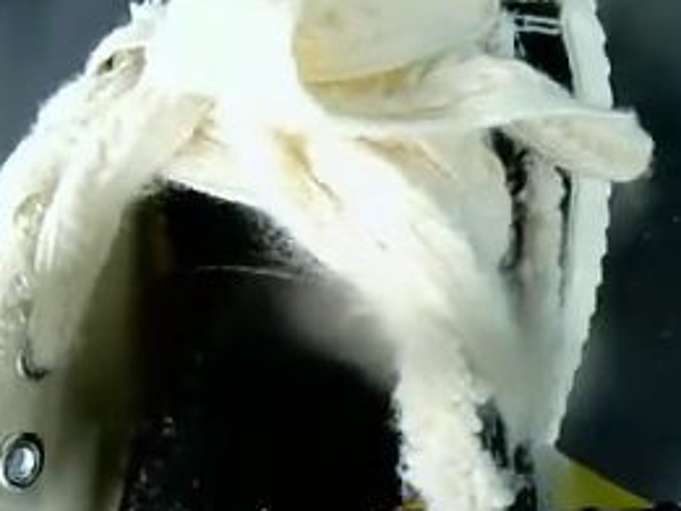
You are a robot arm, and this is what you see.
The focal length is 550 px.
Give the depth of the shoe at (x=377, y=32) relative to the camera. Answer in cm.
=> about 7.7 cm
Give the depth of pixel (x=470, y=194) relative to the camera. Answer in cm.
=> about 7.8 cm
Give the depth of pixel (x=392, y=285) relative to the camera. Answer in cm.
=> about 7.5 cm
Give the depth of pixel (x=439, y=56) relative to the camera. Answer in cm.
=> about 8.0 cm
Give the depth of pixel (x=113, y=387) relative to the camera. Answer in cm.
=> about 9.5 cm
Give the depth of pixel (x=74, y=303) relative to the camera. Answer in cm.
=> about 8.7 cm
